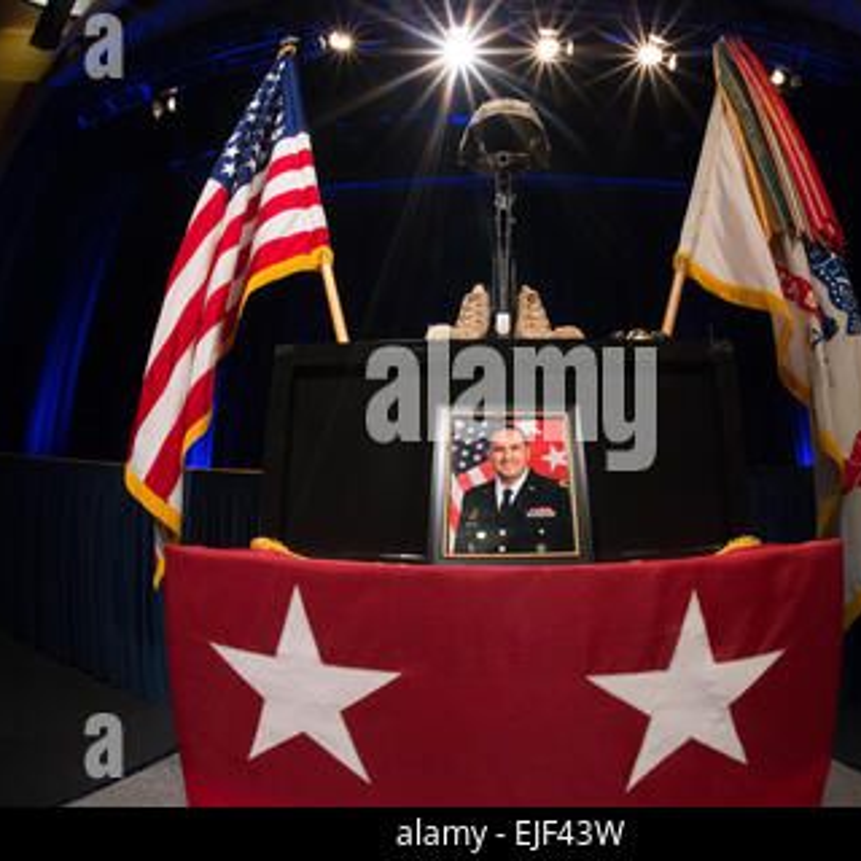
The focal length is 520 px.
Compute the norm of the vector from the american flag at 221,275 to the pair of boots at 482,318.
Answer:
70.2 cm
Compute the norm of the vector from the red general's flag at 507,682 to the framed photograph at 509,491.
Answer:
36.8 cm
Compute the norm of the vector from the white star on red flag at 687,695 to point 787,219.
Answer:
123.6 cm
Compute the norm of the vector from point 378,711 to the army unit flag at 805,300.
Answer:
143.7 cm
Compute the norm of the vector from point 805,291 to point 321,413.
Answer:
131.2 cm
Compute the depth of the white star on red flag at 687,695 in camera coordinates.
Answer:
91.9 cm
